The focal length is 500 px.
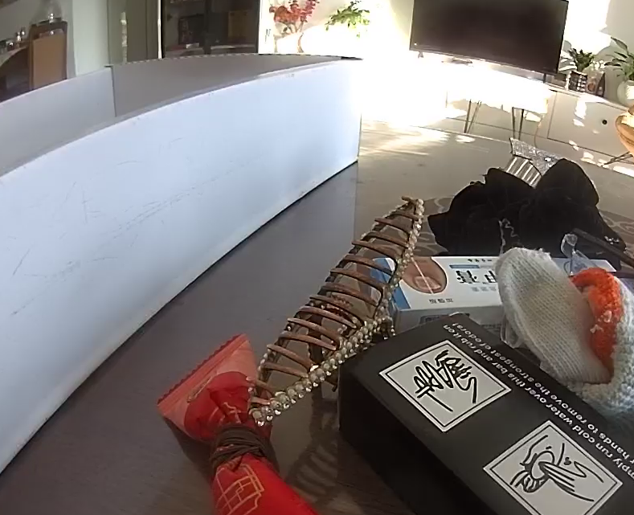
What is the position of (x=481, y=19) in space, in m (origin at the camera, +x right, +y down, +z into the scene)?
(0.948, -1.582, 2.788)

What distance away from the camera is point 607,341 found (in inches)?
5.48

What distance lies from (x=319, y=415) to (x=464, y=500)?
89 millimetres

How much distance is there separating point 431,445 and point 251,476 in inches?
2.04

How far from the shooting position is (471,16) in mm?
2809

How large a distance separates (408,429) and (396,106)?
3.312m

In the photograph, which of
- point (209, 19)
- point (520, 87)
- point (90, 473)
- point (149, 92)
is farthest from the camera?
point (209, 19)

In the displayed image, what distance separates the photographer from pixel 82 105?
21.27 inches

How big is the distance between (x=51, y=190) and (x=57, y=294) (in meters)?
0.044

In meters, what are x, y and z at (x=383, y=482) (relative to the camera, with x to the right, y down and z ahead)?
(0.023, 0.082, 0.166)

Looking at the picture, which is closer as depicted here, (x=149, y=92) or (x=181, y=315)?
(x=181, y=315)

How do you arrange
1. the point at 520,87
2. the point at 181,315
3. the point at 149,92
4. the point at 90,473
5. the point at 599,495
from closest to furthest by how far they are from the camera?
the point at 599,495 → the point at 90,473 → the point at 181,315 → the point at 149,92 → the point at 520,87

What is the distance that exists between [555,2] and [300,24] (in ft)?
5.712

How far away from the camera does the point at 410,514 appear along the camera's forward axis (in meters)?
0.153

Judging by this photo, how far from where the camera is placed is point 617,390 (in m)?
0.130

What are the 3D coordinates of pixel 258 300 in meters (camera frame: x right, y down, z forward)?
(-0.033, 0.023, 0.275)

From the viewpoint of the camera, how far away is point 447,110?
121.93 inches

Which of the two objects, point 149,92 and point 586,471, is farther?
point 149,92

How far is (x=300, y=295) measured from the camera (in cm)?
27.8

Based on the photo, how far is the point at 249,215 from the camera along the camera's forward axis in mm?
326

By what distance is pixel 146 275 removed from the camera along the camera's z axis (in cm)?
24.3

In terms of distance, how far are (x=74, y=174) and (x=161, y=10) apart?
438.7 centimetres

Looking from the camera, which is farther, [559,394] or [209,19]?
[209,19]
